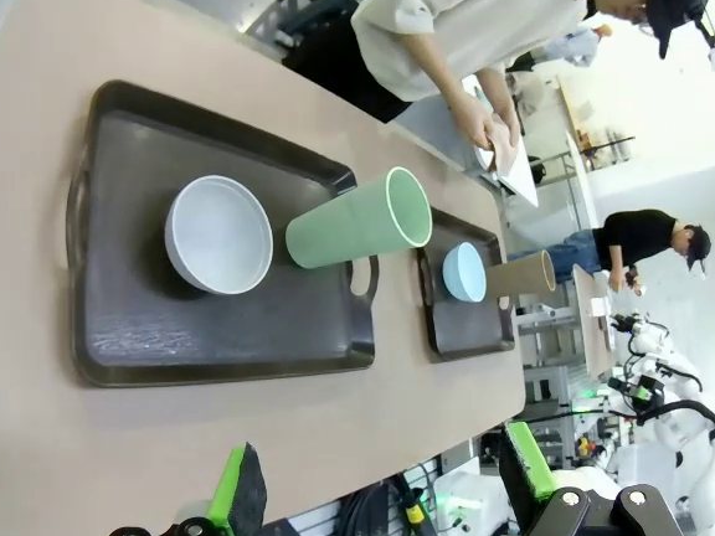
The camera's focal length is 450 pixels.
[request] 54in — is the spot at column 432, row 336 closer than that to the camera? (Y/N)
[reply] Y
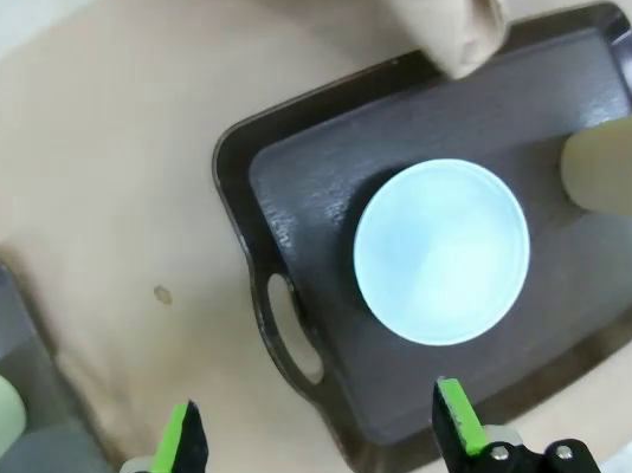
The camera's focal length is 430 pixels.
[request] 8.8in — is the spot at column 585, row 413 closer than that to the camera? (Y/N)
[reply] N
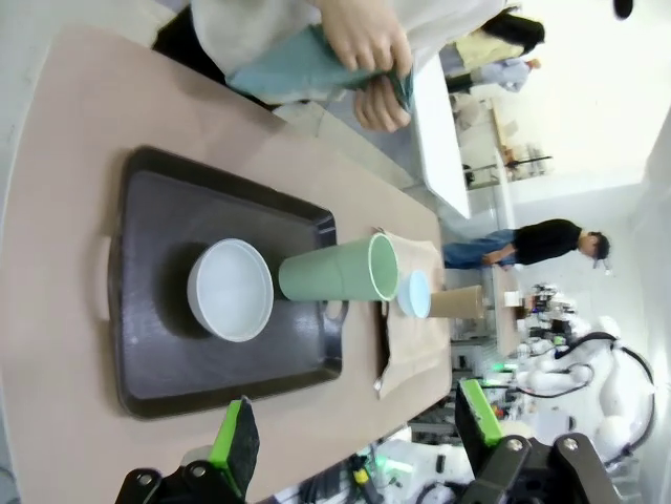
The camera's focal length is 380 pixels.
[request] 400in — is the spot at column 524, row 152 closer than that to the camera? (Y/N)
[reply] Y
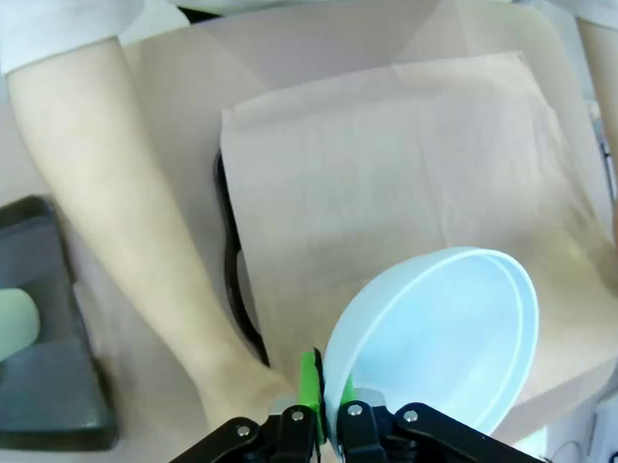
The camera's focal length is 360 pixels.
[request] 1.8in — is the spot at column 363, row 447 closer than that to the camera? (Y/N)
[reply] N
